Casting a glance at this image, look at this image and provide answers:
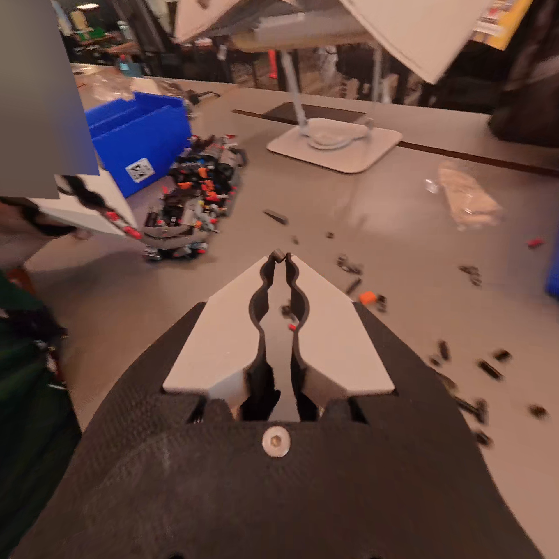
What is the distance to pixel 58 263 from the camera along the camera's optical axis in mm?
358

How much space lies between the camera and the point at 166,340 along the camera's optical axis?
0.252 ft

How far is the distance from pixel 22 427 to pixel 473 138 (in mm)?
676

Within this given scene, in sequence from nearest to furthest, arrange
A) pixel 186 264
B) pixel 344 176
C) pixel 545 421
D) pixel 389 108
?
pixel 545 421 < pixel 186 264 < pixel 344 176 < pixel 389 108

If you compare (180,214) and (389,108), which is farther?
(389,108)

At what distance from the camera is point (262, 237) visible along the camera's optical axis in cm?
32.7

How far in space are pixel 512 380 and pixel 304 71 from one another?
4506 millimetres

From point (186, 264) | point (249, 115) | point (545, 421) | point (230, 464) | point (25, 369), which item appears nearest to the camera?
point (230, 464)

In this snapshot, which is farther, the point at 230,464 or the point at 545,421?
the point at 545,421

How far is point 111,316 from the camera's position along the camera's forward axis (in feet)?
0.920

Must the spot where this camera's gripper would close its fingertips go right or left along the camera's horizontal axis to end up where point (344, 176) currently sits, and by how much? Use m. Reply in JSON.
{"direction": "right", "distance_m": 0.108}

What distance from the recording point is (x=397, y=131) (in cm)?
45.7

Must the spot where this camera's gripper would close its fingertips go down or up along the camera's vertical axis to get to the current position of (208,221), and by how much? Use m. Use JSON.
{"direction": "up", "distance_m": 0.068}

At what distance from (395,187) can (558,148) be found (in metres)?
0.247

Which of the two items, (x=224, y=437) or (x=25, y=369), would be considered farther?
(x=25, y=369)

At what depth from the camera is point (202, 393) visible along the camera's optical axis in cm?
6.3

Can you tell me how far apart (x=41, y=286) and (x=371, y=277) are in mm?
445

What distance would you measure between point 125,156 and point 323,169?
13.86 inches

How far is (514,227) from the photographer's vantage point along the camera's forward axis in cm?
27.3

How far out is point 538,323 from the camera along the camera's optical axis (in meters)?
0.204

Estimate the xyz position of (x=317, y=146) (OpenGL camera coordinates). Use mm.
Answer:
(74, 256, -451)

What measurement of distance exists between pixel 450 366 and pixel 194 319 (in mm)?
212

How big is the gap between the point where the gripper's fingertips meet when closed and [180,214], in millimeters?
241

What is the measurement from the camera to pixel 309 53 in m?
3.681

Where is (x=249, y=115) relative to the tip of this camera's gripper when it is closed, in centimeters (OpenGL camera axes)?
(-8.2, 43.2, -48.5)

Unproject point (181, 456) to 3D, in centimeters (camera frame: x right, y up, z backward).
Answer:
(-2.0, -3.5, -4.7)

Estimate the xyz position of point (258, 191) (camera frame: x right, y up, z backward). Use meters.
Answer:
(-0.036, 0.150, -0.400)
